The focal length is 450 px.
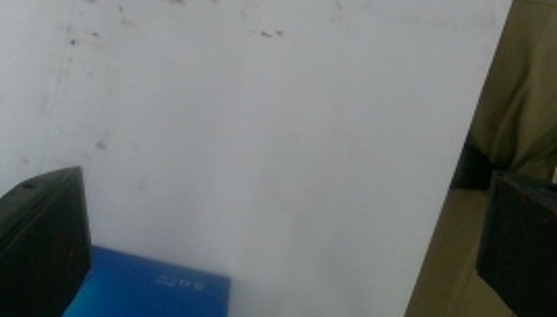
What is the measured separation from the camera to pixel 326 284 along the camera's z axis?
34.5 centimetres

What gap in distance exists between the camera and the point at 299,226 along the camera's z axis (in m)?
0.338

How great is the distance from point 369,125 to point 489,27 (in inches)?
4.28

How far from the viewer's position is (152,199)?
1.072 ft

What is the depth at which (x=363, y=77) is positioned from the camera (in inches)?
12.98

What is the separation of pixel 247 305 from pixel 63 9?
0.255 meters

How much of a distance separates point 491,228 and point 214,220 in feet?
0.845

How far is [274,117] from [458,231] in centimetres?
27.1

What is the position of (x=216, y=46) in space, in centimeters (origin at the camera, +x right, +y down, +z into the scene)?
(-4.5, -8.0, 31.8)

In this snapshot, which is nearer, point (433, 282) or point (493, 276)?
point (493, 276)

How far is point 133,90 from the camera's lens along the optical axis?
0.316 metres

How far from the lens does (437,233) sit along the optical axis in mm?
491

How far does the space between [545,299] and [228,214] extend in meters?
0.266

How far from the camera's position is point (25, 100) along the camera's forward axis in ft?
1.018

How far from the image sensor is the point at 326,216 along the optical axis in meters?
0.339

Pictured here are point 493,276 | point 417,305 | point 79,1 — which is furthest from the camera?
point 417,305

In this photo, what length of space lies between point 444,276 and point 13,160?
41.5 cm

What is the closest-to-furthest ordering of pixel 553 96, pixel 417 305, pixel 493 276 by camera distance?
pixel 493 276
pixel 553 96
pixel 417 305

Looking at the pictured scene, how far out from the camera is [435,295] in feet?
1.567

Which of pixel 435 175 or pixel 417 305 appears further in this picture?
pixel 417 305

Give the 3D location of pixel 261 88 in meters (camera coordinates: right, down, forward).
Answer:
(-0.012, -0.051, 0.325)

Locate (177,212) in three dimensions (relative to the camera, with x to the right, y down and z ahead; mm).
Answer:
(-76, 40, 329)

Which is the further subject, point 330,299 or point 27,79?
point 330,299
